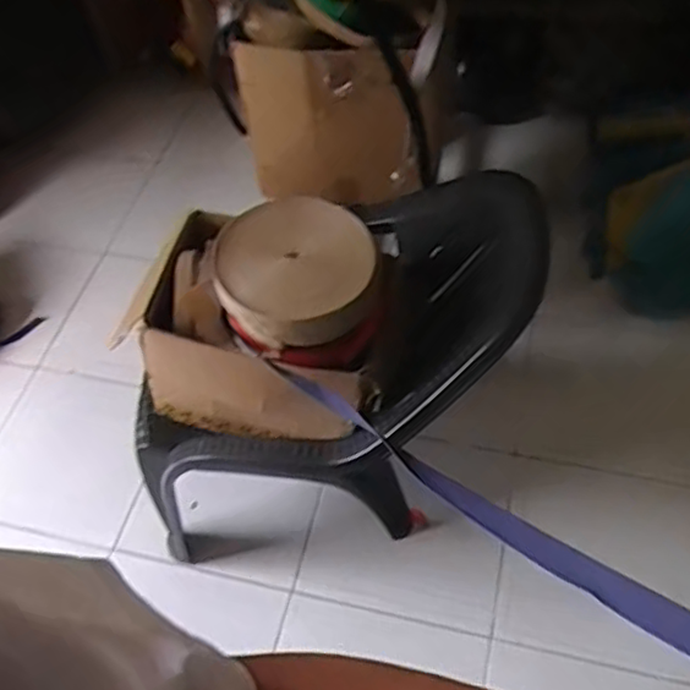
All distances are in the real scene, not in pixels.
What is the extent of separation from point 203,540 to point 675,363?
3.457 ft

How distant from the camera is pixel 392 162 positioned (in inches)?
55.86

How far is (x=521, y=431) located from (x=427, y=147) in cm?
64.7

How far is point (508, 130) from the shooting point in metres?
2.186

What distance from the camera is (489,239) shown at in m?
1.189

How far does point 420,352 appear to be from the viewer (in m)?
1.255

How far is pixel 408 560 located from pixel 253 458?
52.3 centimetres

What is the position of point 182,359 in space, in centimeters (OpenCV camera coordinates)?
(-25.8, 2.2, 114.7)

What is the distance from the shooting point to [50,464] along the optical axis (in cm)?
171.2

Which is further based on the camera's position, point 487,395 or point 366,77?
point 487,395

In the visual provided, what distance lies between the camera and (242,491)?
1494 mm

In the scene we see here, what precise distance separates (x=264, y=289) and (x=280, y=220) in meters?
0.106

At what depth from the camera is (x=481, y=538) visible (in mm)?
1464

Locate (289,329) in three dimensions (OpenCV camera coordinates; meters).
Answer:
(-0.078, -0.022, 1.016)

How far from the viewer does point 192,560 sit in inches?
59.84

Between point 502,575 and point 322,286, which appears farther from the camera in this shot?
point 502,575

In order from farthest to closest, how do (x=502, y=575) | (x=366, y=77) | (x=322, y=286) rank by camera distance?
(x=502, y=575) > (x=366, y=77) > (x=322, y=286)

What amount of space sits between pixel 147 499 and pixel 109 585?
1.292 metres

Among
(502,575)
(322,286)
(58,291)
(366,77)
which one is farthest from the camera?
(58,291)

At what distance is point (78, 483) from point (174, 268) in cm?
73.8

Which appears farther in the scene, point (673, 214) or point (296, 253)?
point (673, 214)

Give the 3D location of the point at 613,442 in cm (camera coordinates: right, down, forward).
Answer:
(57.0, 20.6, 153.1)

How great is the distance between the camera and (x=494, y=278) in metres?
1.211
